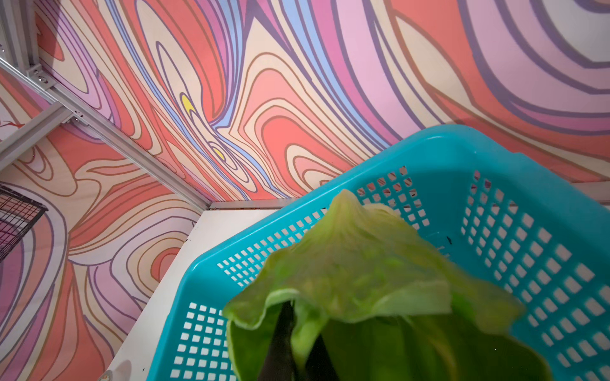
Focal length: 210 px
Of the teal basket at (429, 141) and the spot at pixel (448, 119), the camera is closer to the teal basket at (429, 141).
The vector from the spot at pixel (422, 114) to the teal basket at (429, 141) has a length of 6.1 centimeters.
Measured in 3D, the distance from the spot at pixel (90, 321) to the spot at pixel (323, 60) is 70.4 centimeters.
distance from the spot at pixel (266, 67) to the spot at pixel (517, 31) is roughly 22.1 centimeters
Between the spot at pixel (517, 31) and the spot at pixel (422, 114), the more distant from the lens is the spot at pixel (422, 114).
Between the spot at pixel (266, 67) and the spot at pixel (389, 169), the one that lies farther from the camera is the spot at pixel (266, 67).
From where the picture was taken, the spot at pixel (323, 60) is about 22.3 centimeters away.
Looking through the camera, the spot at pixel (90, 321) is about 49.4 centimeters away.
